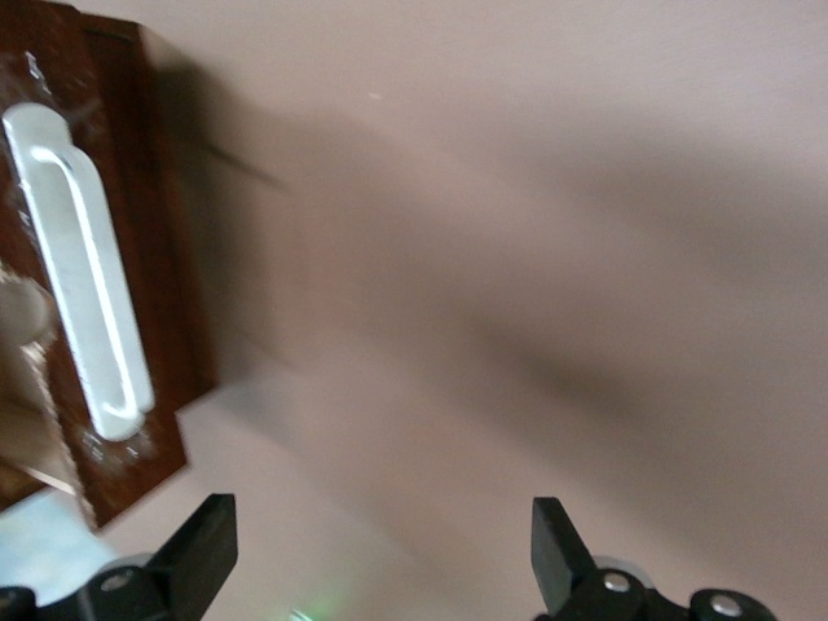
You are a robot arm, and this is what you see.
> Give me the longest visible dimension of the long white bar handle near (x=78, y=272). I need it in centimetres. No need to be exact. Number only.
23
